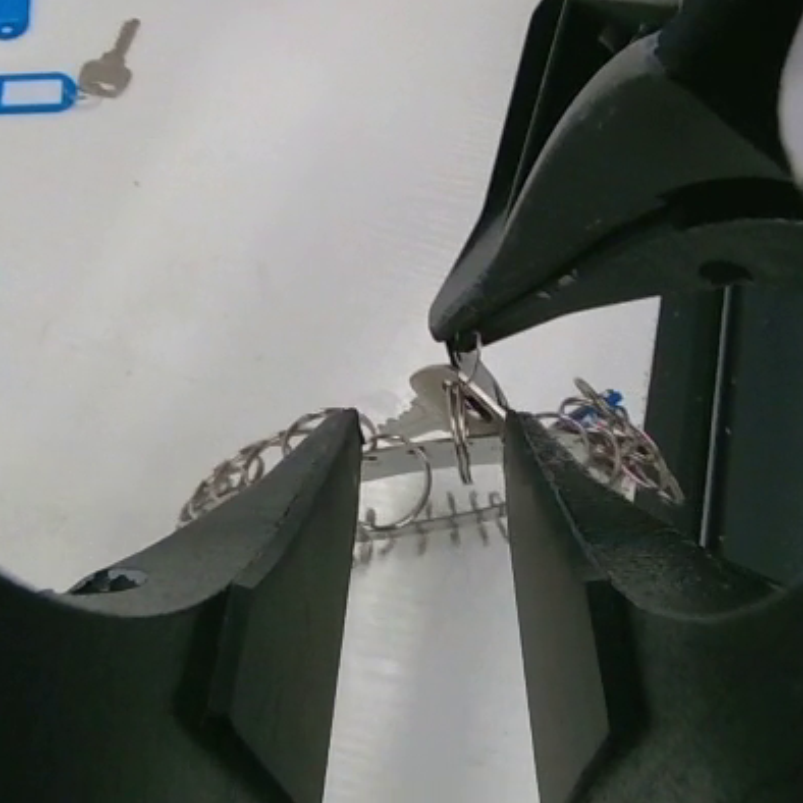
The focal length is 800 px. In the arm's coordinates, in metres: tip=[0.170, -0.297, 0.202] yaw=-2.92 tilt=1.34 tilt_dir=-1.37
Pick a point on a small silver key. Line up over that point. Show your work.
Small silver key: pixel (104, 78)
Going straight down, the gripper lands at: (397, 588)
Error right in the image ≈ -0.156 m
Error up in the image ≈ 0.249 m
Image right, in the arm's axes = (cos(yaw), sin(yaw)) = (cos(-2.92), sin(-2.92)) = (-0.976, -0.220)
Image up, in the arm's axes = (-sin(yaw), cos(yaw)) = (0.220, -0.976)
Move = error right * image right + error up * image up = -0.156 * (-0.976, -0.220) + 0.249 * (0.220, -0.976) = (0.207, -0.209) m
New position = tip + move = (0.170, -0.297) + (0.207, -0.209) = (0.377, -0.506) m
Distance to move = sqrt(0.207^2 + (-0.209)^2) = 0.294 m
Lined up before the move (within 0.02 m)? 0.294 >= 0.02, so no
